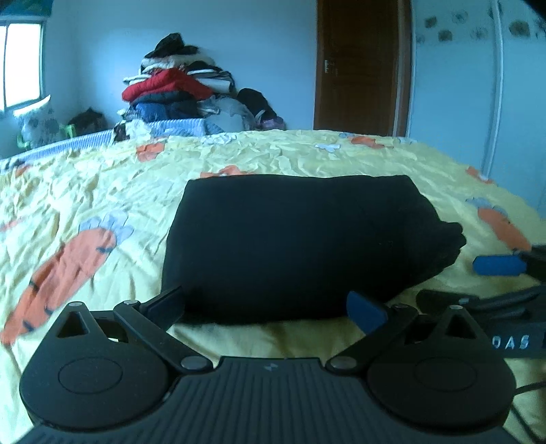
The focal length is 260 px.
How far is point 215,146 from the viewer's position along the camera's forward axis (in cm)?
57.4

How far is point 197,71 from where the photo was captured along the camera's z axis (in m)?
1.72

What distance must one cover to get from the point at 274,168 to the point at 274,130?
0.34 meters

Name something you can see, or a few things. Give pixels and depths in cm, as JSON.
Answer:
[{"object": "yellow bedspread", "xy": [102, 178], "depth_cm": 42.6}]

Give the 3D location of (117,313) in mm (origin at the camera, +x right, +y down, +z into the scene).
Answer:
(-58, 32, 81)

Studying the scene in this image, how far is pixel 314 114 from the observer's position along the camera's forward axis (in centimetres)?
239.0

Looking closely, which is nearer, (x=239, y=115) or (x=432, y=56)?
(x=432, y=56)

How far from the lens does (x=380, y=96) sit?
2.25 meters

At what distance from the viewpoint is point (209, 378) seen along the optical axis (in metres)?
0.05

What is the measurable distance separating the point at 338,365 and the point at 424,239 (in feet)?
0.66

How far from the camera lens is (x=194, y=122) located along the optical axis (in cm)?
98.0

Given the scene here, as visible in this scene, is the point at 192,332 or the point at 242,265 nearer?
the point at 192,332

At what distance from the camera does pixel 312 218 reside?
24.3 cm

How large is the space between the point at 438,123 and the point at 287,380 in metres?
1.48

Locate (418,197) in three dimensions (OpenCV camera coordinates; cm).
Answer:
(17.9, -3.8, 26.8)

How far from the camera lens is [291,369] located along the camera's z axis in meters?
0.06

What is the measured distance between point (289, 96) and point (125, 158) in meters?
2.16

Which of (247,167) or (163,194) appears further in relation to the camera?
(247,167)
